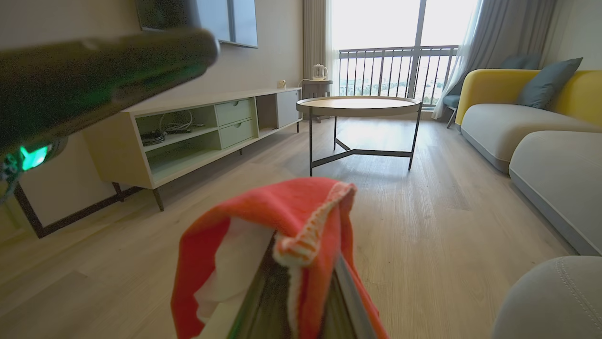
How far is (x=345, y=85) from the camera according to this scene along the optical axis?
11.971 ft

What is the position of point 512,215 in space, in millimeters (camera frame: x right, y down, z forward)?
(982, 215, 1068)

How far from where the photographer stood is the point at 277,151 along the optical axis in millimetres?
2138

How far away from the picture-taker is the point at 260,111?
222.1cm

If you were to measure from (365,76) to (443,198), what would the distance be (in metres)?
2.741

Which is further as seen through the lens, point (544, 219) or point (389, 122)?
point (389, 122)

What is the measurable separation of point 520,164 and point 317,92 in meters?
2.531

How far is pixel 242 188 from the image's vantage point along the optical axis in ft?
4.838

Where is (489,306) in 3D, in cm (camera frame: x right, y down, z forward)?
(55.0, 39.8, 66.6)

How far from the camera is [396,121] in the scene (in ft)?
10.166

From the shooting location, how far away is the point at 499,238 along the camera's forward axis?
938 mm

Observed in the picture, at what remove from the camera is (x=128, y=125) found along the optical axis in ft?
3.341

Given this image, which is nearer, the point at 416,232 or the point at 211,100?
the point at 416,232

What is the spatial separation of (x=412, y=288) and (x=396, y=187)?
29.12 inches

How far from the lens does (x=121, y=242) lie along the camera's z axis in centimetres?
102.3

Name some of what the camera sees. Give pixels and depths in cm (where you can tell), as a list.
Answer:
- railed balcony window (401, 60)
- low pale cabinet (211, 126): 154.1 cm
- round coffee table (358, 105)

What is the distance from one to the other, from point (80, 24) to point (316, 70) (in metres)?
2.609

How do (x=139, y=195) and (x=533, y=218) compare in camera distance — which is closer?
(x=533, y=218)
